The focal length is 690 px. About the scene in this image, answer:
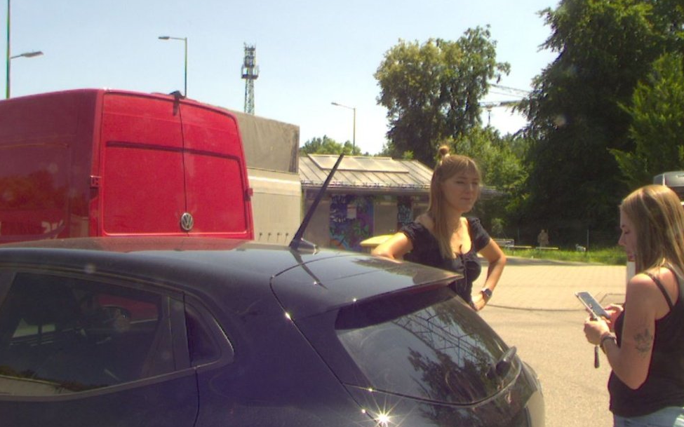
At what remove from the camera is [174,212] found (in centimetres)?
535

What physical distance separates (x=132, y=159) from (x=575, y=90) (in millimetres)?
54997

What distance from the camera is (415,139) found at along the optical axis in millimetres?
66715

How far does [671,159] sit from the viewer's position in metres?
32.2

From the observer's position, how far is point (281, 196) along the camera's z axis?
9.16 m

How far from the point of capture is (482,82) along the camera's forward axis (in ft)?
210

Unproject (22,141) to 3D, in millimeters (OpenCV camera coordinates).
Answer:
(-2512, -541, 5266)

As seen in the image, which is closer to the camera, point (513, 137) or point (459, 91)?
point (513, 137)

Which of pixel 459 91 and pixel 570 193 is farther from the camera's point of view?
pixel 459 91

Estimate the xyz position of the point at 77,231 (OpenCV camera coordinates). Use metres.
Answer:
(-1.88, 0.12, 4.79)

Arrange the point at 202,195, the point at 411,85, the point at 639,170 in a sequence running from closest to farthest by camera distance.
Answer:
the point at 202,195
the point at 639,170
the point at 411,85

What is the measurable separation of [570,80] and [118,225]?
166 feet

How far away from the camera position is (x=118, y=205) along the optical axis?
16.3ft

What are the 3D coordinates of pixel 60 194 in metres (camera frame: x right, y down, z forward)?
(-2.08, -0.13, 4.98)

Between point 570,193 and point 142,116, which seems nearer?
point 142,116

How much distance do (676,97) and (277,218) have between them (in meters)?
28.4

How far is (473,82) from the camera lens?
211 ft

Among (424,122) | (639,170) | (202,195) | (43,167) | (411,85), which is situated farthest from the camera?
(424,122)

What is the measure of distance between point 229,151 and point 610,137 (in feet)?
170

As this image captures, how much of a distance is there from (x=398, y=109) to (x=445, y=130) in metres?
6.88

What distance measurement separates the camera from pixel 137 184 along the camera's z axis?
508 centimetres

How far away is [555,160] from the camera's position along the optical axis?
53221mm

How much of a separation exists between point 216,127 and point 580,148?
47.6 meters
